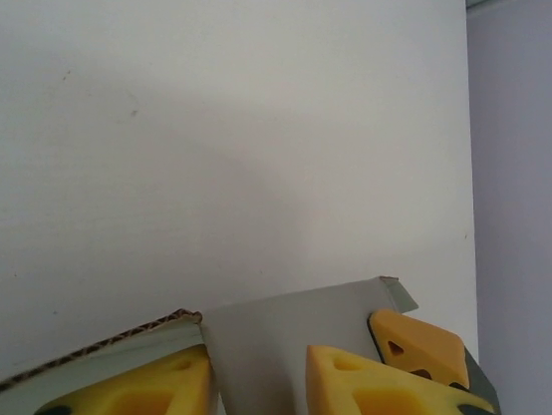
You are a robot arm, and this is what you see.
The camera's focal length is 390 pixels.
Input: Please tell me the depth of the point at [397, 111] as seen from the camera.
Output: approx. 44.4 cm
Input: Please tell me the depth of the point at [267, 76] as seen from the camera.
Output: approx. 30.3 cm
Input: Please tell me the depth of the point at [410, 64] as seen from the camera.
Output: approx. 46.9 cm
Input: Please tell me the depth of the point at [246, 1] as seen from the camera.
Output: approx. 29.1 cm
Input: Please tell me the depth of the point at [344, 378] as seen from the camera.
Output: approx. 7.2 cm
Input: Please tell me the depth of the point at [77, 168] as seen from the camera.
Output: approx. 20.2 cm
